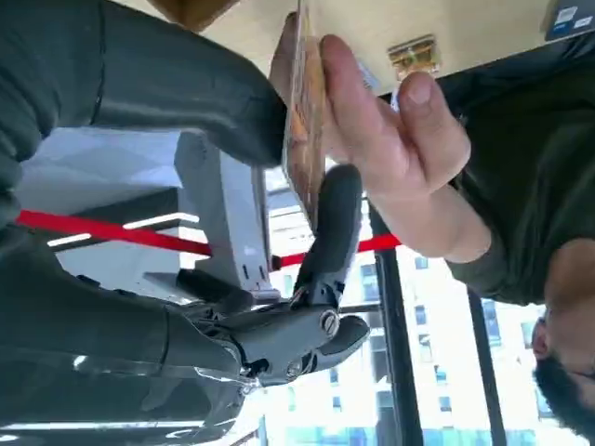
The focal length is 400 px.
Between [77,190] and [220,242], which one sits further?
[77,190]

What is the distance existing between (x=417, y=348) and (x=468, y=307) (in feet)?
1.67

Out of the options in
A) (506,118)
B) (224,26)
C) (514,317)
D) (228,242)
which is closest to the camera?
(224,26)

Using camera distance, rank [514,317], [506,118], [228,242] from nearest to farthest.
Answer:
[506,118] → [228,242] → [514,317]

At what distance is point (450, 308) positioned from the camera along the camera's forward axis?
3.11 m

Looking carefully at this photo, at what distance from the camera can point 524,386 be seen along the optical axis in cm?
279.2

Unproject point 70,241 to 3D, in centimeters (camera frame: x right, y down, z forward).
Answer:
(-220.0, 17.6, 386.5)

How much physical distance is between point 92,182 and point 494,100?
300.6 centimetres

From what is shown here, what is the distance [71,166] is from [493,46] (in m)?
2.85

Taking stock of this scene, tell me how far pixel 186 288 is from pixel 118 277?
100.44 inches

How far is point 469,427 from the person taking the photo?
291.5cm

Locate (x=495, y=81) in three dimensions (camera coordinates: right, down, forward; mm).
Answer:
(393, -282, 797)

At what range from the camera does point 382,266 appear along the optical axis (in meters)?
3.34

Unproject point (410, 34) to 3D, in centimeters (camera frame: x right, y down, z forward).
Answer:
(13.0, -21.7, 46.2)

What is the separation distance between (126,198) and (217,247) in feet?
8.52

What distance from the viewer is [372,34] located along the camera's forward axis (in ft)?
1.50

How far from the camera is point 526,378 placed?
9.172 ft

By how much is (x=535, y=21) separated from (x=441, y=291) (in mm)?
2943

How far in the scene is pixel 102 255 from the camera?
3.60 metres

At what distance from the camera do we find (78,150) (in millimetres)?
2493

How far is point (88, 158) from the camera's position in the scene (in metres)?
2.64

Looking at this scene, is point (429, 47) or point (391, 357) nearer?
point (429, 47)

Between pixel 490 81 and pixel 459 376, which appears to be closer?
pixel 490 81
